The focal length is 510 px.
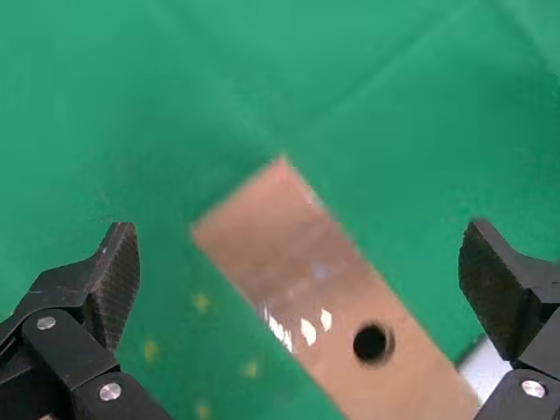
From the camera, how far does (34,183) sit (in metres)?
0.434

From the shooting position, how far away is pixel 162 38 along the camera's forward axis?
1.470ft

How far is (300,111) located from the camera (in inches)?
18.63

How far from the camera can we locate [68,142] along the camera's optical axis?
43.8cm

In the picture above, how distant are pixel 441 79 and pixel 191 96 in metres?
0.241

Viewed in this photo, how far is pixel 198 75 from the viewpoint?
0.457 metres

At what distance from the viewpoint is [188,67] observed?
455 mm

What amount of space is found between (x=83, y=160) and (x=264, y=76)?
0.180m

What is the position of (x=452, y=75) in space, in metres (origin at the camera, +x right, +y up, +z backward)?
(0.168, 0.131, -0.493)

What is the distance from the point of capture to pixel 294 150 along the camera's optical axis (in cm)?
47.4

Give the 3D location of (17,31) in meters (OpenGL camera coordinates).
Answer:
(-0.224, 0.152, -0.421)

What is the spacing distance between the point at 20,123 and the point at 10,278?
136mm

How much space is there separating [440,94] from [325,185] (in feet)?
0.474

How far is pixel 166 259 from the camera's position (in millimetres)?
462

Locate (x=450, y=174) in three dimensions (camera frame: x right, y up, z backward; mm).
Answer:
(166, 35, -496)

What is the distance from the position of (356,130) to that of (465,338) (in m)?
0.229

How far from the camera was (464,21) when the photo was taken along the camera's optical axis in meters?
0.494

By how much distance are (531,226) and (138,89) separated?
40.4cm
